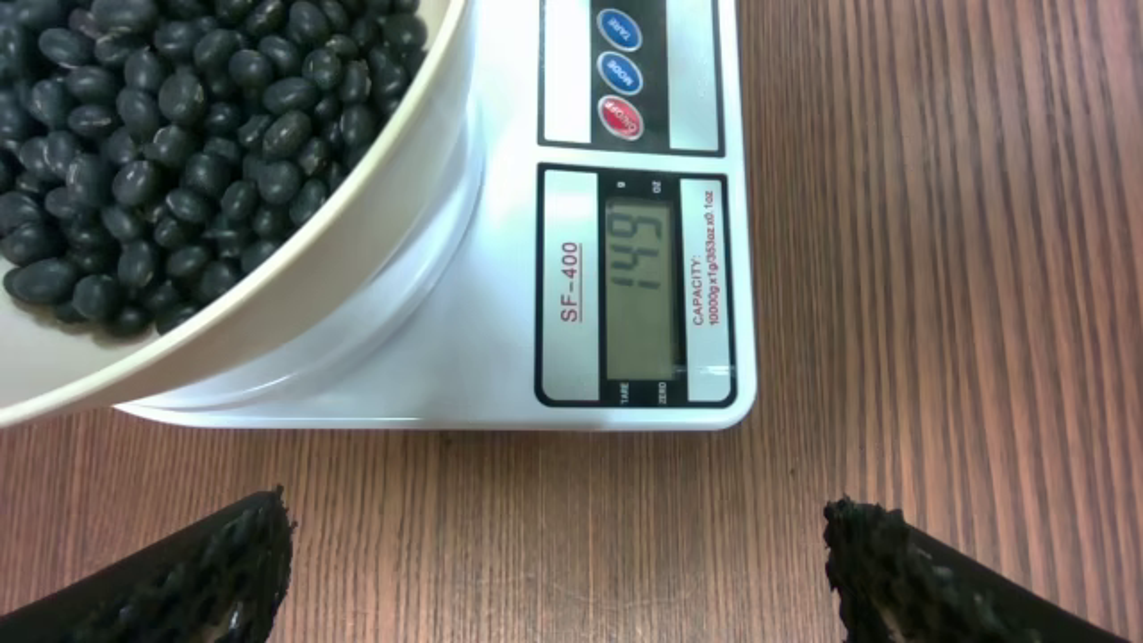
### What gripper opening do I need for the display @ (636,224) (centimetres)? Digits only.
1.9

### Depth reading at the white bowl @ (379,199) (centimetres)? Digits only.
8.2

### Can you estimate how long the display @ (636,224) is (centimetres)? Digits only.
5.1

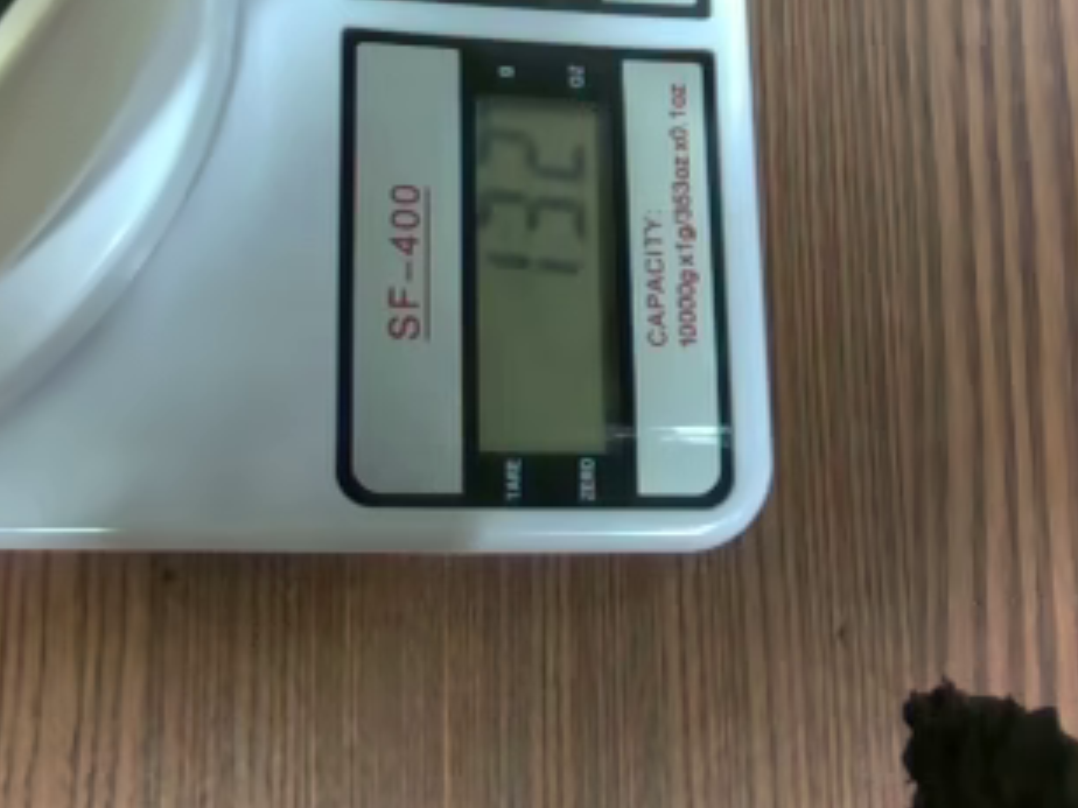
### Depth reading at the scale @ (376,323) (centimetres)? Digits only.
15.6

